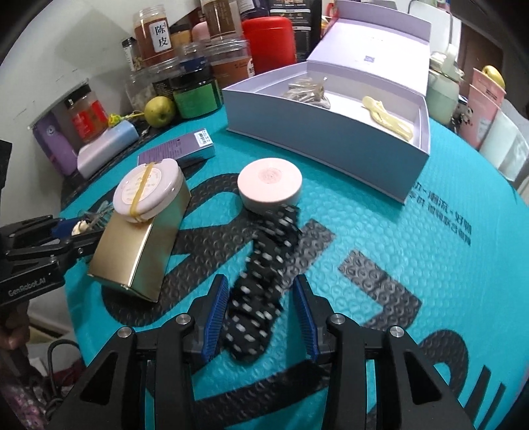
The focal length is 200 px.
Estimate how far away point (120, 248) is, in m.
0.11
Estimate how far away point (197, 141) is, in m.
0.20
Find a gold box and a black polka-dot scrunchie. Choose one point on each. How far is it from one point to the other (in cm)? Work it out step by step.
Gold box: at (129, 262), depth ≈ 10.2 cm
Black polka-dot scrunchie: at (254, 306), depth ≈ 10.5 cm
Difference across the image ≈ 7.8 cm
Depth difference = 10.5 - 10.2 = 0.3 cm
Straight-line distance = √(difference across the image² + depth difference²) = √(7.8² + 0.3²) = 7.8 cm
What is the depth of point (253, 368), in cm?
9.8
